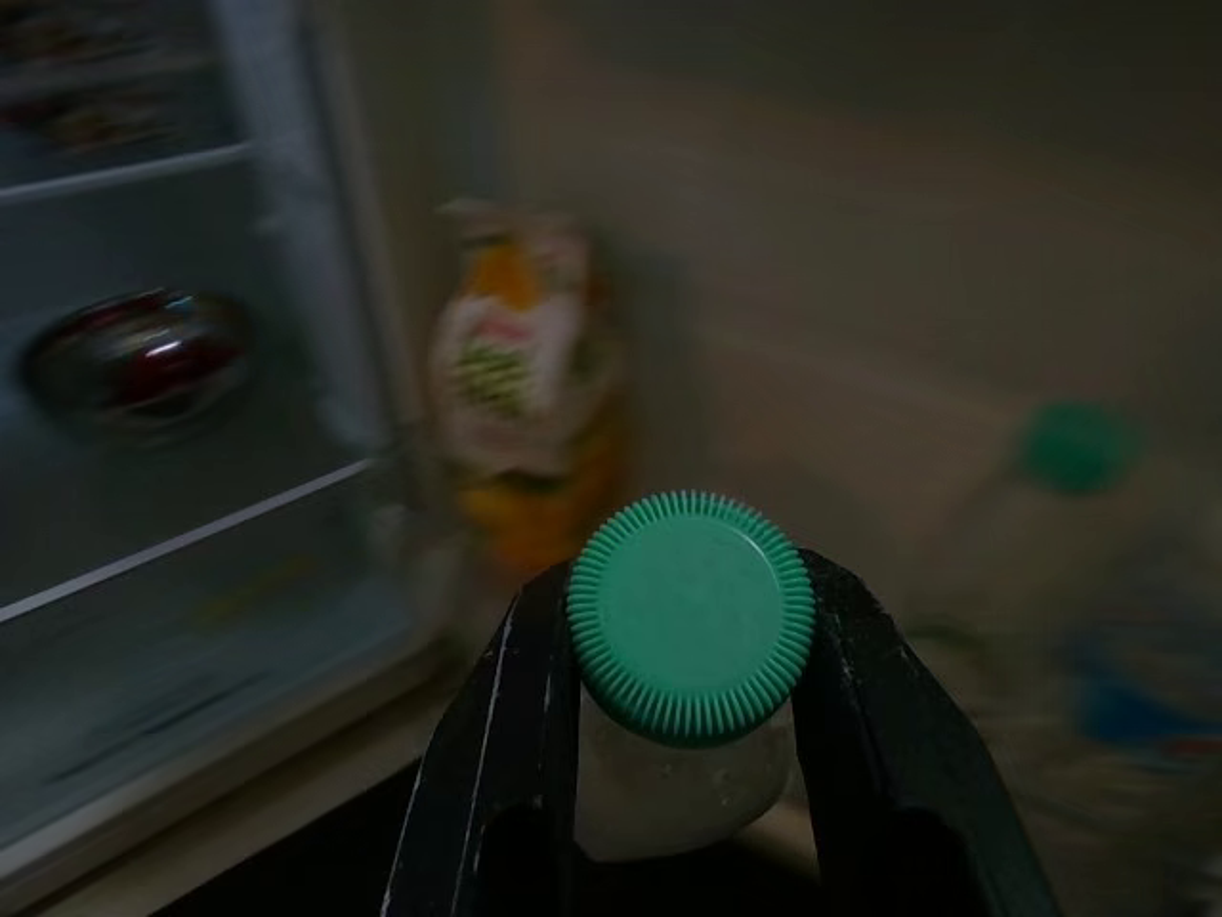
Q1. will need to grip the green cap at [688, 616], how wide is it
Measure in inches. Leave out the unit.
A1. 1.1

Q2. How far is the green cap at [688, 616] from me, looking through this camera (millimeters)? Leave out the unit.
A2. 86

